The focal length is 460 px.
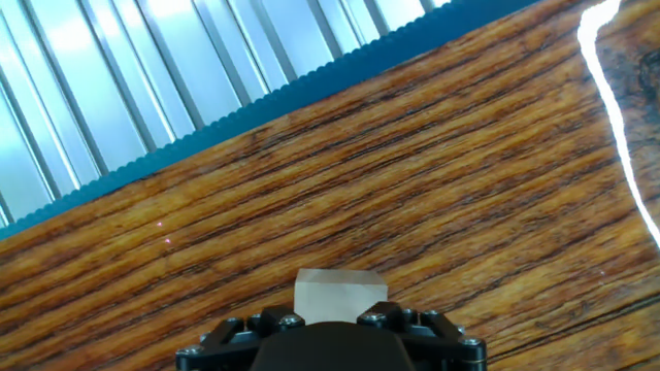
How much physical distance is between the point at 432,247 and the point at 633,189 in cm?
16.1

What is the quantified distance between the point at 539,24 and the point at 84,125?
35.2cm

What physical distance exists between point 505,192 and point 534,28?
0.13 meters

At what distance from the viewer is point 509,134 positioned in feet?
1.16

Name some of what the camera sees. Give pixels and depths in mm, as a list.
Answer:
- block (340, 295): 261 mm

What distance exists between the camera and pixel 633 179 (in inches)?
14.07

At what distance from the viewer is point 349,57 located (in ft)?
1.16

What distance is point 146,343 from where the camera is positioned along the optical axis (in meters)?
0.34

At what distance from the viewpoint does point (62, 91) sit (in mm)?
347

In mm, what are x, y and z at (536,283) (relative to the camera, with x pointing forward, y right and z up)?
(353, 153, -69)

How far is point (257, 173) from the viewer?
348 millimetres

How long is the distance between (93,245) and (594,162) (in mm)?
381

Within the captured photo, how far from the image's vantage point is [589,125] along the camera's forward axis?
1.172 feet

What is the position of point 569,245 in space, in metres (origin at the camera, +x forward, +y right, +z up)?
(0.355, 0.179, -0.041)

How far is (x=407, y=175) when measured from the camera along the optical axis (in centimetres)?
35.2
